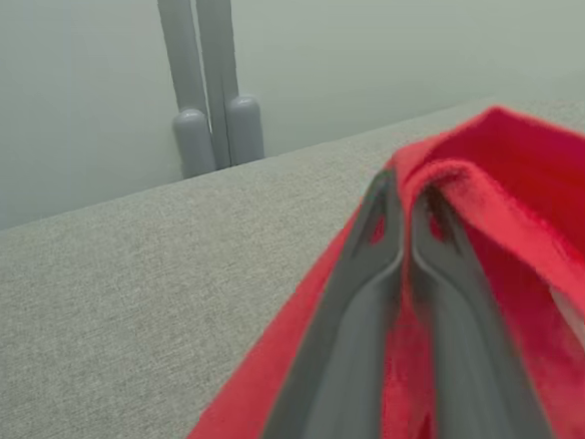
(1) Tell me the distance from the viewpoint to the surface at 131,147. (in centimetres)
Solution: 62.6 centimetres.
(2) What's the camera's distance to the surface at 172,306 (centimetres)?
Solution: 27.8 centimetres.
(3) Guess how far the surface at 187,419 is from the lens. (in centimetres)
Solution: 23.3 centimetres.
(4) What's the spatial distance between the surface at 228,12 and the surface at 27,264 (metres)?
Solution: 0.368 metres.
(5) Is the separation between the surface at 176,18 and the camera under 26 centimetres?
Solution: No.
